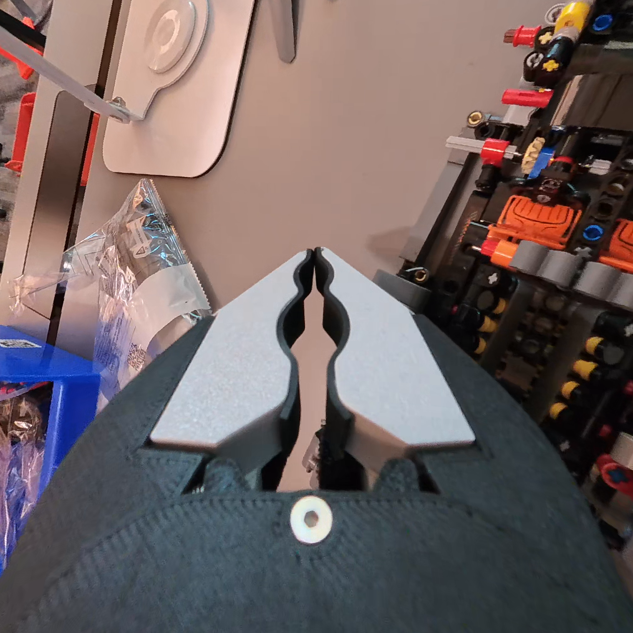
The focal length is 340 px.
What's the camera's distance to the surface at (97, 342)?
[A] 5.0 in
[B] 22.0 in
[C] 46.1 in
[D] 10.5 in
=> [D]
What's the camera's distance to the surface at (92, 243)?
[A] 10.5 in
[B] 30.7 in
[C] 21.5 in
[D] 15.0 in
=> [A]
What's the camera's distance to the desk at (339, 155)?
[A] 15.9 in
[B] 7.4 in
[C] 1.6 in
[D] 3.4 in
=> [B]
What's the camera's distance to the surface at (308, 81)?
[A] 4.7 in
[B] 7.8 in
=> [B]
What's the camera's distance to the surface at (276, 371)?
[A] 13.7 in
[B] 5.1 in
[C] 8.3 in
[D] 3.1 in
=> [D]
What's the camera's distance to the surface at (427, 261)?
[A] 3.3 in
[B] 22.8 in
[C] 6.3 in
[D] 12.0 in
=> [C]
